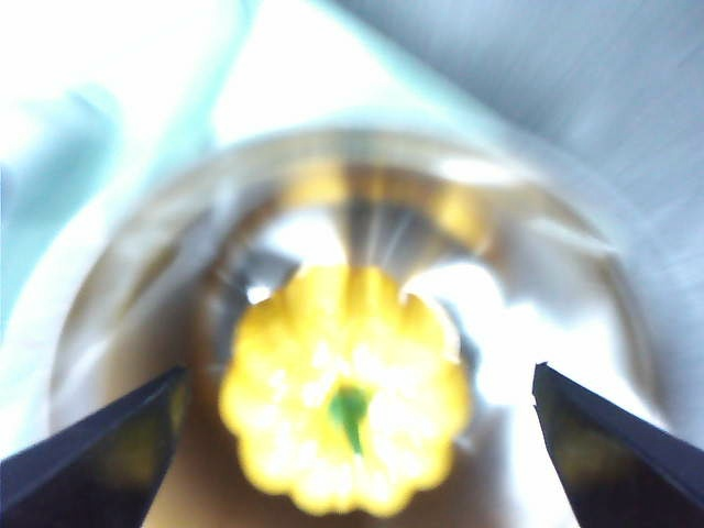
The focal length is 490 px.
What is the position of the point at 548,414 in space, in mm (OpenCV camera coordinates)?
(42, 34, 112)

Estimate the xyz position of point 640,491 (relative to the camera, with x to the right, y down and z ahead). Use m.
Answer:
(0.046, 0.038, 0.082)

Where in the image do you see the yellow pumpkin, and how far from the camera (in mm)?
(347, 384), 149 mm

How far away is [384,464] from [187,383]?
0.066 m

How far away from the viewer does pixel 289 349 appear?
15.0cm

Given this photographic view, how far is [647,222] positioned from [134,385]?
244mm

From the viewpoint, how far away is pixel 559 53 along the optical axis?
22.2 cm

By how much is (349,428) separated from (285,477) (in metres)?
0.026

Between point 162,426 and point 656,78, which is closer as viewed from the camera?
point 162,426

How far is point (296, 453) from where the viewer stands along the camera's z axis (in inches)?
6.03

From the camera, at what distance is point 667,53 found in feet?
0.727

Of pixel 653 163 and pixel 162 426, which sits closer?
pixel 162 426

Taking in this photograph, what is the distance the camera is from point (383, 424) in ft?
0.492

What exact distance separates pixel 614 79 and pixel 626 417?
184mm

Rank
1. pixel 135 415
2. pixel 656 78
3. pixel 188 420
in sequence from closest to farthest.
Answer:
pixel 135 415
pixel 188 420
pixel 656 78

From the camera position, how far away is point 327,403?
0.150 m

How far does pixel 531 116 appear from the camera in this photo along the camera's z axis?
0.227 meters

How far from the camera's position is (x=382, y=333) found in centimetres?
14.9
